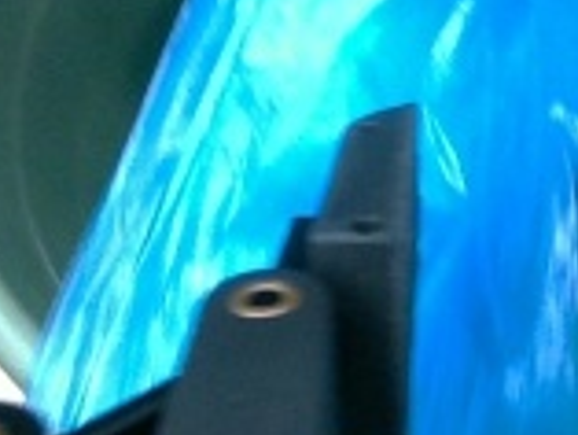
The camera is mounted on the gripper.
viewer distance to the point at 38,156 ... 0.20 m
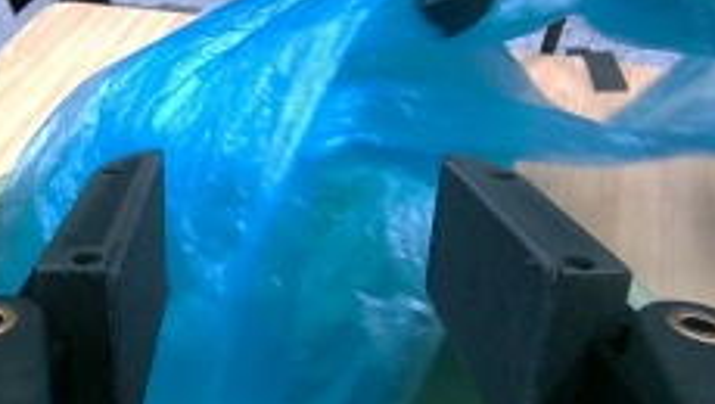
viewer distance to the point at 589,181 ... 0.45 m
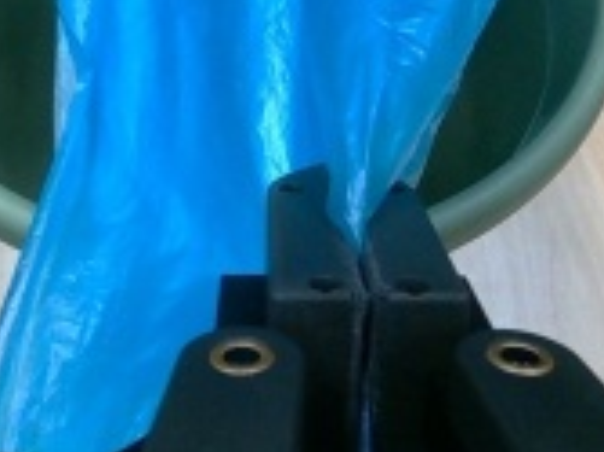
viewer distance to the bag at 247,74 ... 0.15 m
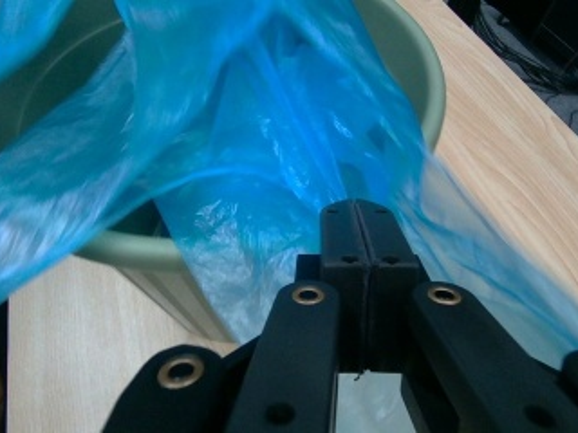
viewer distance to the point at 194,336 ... 0.31 m
